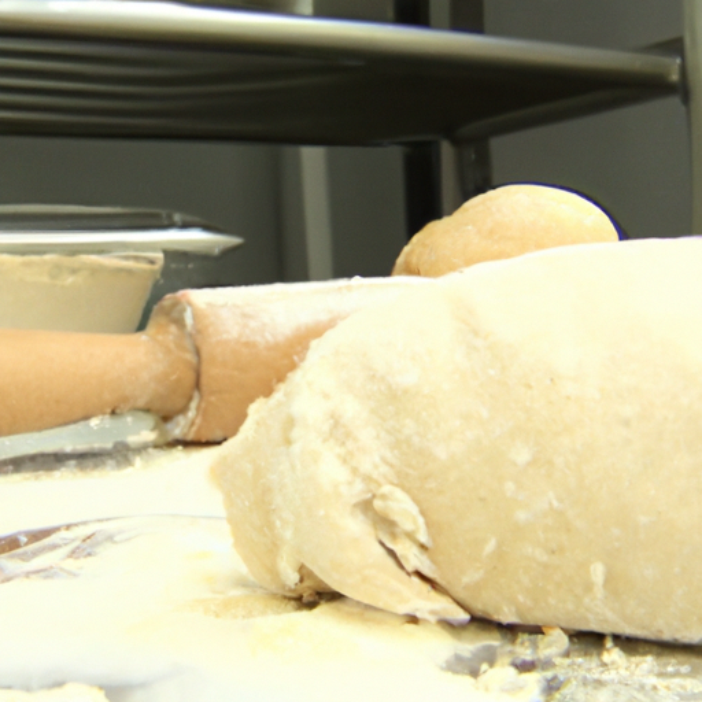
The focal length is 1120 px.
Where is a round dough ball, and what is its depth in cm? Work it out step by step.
Position in the image: (505, 229)
Edges: (395, 262), (601, 210)
Size in the image = sqrt((601 - 395)**2 + (262 - 210)**2) = 212 px
Physical size ~ 11.0 cm
Depth = focal length * physical size / size in the image = 1120 * 11.0 / 212 = 58.1 cm
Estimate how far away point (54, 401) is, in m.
0.517
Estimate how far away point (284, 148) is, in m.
0.763
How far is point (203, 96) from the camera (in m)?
0.726
